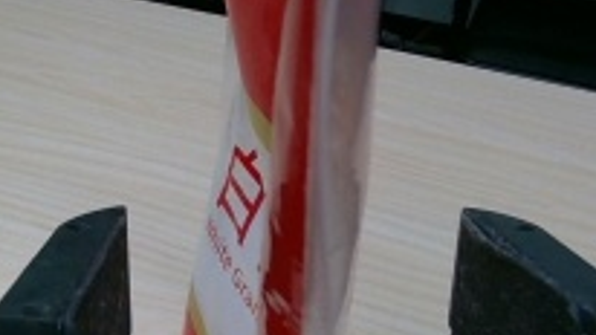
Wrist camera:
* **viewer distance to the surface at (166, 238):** 29.4 centimeters.
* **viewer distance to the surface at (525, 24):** 119.4 centimeters.
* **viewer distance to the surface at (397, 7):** 169.9 centimeters.
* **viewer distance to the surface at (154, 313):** 25.3 centimeters.
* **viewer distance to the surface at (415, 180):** 36.0 centimeters.
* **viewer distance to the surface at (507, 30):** 117.1 centimeters.
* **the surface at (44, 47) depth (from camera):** 46.0 centimeters.
